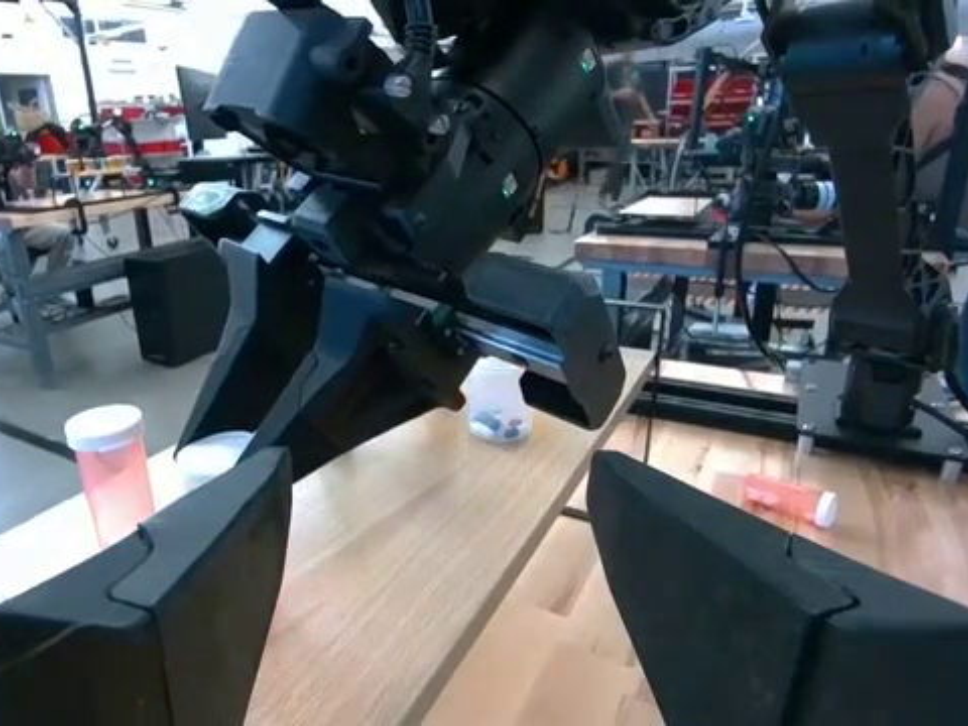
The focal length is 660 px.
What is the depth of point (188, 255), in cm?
332.8
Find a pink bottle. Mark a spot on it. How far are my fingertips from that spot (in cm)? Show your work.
Where the fingertips would meet: pixel (454, 482), depth ~ 11.0 cm
Pink bottle: pixel (103, 430), depth ~ 23.4 cm
Forward = object depth - fingertip depth = 23.4 - 11.0 = 12.4 cm
Right of the fingertips ~ -11.4 cm
Down from the fingertips ~ 0.3 cm
Distance = sqrt(forward**2 + right**2 + down**2) = sqrt(12.4**2 + (-11.4)**2 + 0.3**2) = 16.8 cm
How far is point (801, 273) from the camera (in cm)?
146.6
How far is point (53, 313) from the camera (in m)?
3.537
